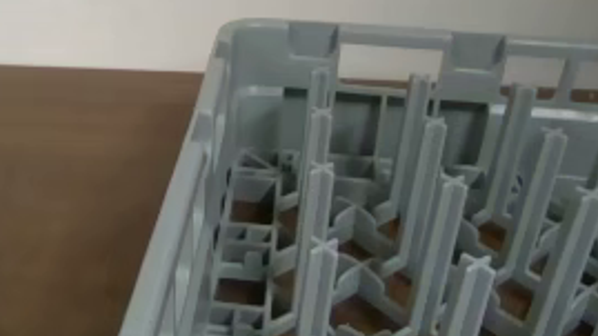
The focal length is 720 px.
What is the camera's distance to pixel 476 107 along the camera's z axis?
18.40 inches

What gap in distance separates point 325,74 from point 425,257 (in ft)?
0.473

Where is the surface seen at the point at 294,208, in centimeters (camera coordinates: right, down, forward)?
(-0.5, 2.4, 43.8)

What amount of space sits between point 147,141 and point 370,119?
0.522ft

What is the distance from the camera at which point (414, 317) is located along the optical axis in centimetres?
35.3

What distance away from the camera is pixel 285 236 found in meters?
0.406

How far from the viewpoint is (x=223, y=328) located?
1.081 feet

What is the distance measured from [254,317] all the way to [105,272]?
96mm

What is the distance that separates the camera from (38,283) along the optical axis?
37.0 centimetres

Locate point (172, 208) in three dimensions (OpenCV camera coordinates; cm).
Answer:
(-4.6, 1.5, 25.8)

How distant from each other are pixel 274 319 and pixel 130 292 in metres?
0.080

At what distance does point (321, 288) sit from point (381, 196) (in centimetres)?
19.2

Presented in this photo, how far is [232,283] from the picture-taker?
14.41 inches

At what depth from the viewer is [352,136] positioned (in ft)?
1.569

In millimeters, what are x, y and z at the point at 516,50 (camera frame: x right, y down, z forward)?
(123, -68, 443)

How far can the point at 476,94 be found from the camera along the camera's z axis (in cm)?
46.3

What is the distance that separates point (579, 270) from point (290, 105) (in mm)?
195

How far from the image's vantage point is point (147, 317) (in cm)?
21.0
